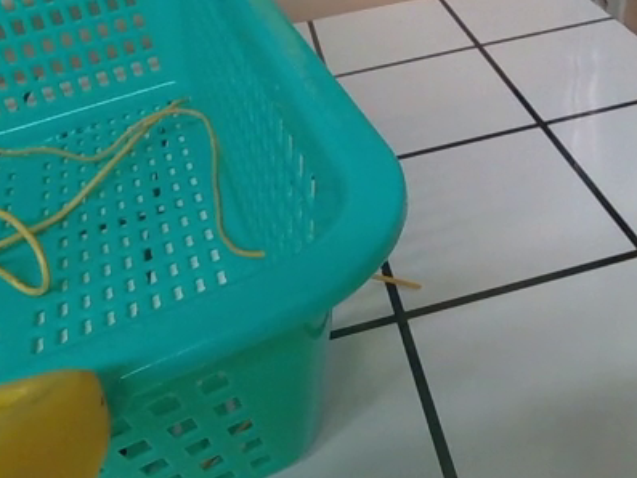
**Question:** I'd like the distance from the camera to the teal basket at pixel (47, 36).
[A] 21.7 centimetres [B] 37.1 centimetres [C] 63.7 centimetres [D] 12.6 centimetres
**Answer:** B

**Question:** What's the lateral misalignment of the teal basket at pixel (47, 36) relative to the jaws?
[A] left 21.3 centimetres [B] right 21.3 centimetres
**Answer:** A

